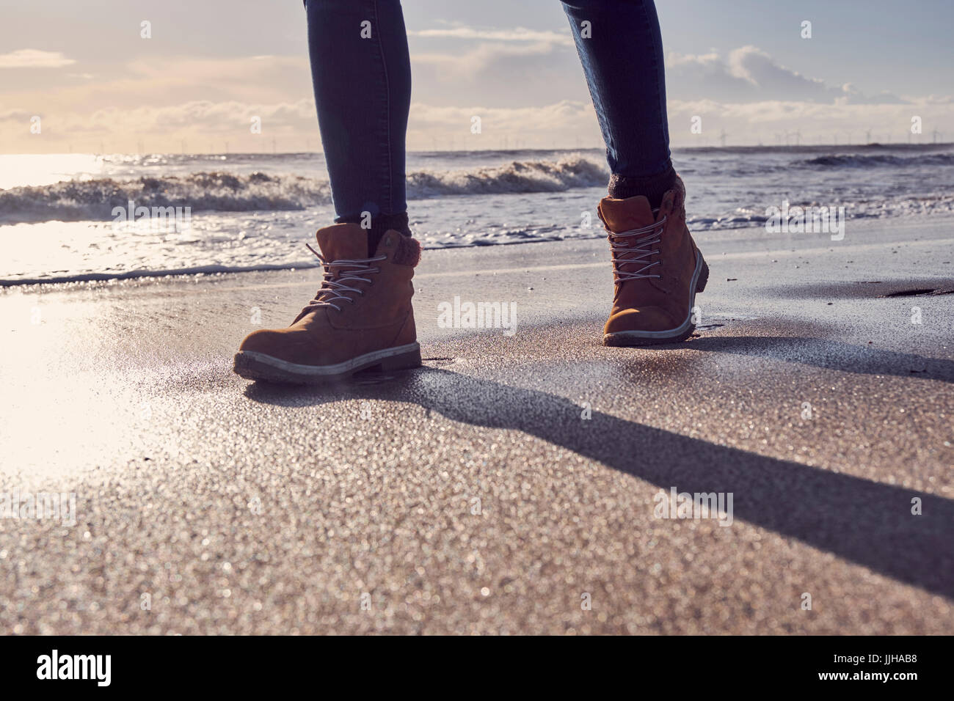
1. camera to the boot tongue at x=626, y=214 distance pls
roughly 181 centimeters
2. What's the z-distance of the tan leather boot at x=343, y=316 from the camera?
roughly 171 centimeters
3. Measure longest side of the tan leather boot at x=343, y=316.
roughly 32 centimeters
